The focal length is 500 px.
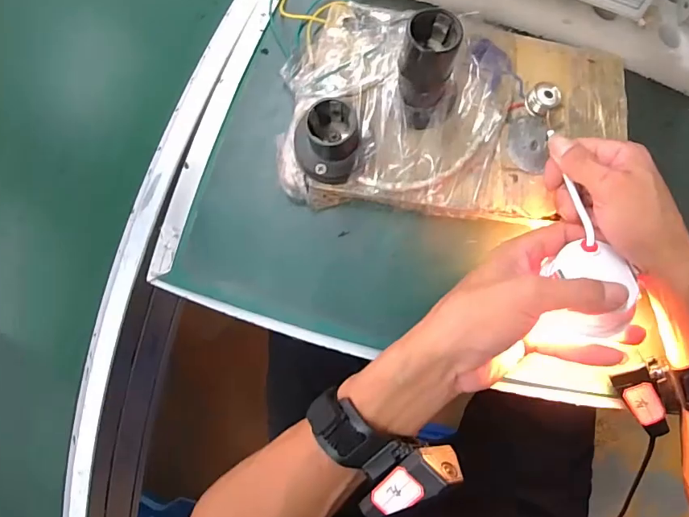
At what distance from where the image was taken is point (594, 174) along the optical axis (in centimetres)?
28.7

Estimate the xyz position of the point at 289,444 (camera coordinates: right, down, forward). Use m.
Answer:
(-0.040, 0.122, 0.309)

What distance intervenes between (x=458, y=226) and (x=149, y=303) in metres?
0.28

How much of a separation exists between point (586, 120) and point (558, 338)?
0.19m

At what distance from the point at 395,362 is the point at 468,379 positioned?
4.5 centimetres

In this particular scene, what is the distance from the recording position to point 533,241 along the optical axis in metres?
0.31

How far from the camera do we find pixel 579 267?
0.29m

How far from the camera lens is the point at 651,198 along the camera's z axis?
26.3cm

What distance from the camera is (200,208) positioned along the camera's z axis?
38.7cm

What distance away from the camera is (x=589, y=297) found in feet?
0.86

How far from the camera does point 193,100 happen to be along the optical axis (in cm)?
41.4

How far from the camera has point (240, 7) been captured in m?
0.43

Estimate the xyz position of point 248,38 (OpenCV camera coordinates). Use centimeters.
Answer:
(-9.4, -19.1, 40.9)

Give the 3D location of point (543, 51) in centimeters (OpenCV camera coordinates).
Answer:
(16.6, -17.6, 37.1)

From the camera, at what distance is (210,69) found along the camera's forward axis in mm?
417
